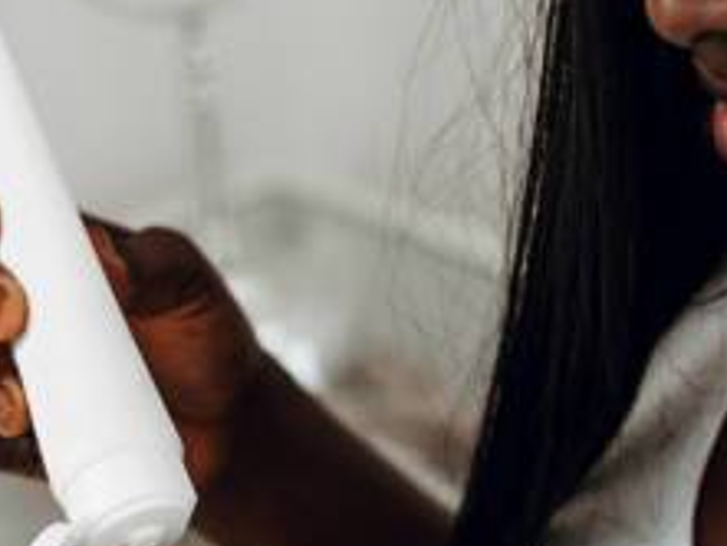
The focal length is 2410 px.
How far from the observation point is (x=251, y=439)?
0.79 meters

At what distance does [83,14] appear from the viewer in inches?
50.3

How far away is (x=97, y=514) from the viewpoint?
58 centimetres

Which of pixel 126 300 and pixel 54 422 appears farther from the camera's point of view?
pixel 126 300

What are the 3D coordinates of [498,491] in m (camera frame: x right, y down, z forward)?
(0.04, 0.07, 0.77)

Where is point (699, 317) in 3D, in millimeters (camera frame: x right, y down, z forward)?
(108, 14, 779)

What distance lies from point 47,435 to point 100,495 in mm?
32

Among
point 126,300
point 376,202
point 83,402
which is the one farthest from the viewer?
point 376,202

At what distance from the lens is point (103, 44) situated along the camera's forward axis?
1.29m

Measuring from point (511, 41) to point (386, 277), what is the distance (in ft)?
0.85

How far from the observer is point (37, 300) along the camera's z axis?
2.07 feet

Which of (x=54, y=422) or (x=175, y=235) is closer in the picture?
(x=54, y=422)

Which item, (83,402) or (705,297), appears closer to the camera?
(83,402)

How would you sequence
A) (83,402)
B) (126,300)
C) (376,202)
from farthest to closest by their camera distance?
1. (376,202)
2. (126,300)
3. (83,402)

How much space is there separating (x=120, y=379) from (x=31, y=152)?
0.23ft

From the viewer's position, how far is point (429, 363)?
1148mm

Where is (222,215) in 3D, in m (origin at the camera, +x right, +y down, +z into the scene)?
(-0.07, -0.03, 1.17)

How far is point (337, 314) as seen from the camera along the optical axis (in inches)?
46.6

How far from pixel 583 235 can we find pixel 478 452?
3.4 inches

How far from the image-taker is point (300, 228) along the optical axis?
4.24ft

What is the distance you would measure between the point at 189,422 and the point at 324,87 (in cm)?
63

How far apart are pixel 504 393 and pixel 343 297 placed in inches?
17.7

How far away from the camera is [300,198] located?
1307 millimetres
